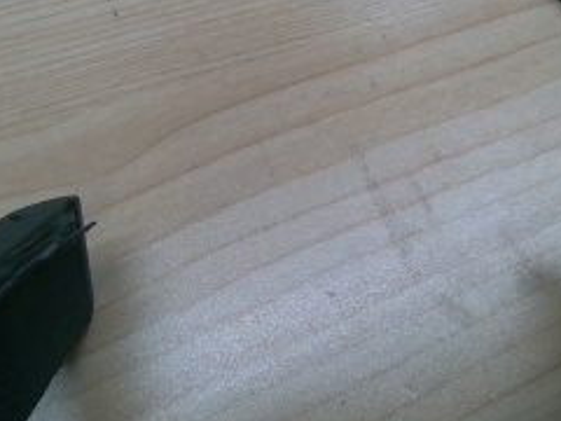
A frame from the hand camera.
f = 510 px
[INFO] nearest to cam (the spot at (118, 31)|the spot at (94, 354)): The spot at (94, 354)
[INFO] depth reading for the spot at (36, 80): 12.5 cm
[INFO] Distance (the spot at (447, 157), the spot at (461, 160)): 0.3 cm
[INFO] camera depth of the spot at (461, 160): 11.5 cm
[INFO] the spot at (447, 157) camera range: 11.6 cm
